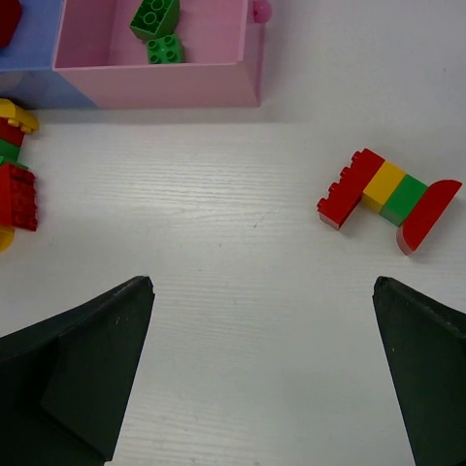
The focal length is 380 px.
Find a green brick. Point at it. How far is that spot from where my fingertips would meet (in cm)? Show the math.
Where the fingertips would meet: pixel (260, 285), depth ≈ 14.9 cm
Green brick: pixel (398, 206), depth ≈ 28.9 cm
Forward = object depth − fingertip depth = 28.9 − 14.9 = 14.0 cm
Right of the fingertips ≈ 10.4 cm
Down from the fingertips ≈ -4.0 cm
Distance = √(forward² + right² + down²) = √(14.0² + 10.4² + (-4.0)²) = 17.9 cm
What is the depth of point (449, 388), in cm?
8.8
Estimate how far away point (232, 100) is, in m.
0.351
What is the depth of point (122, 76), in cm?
32.1
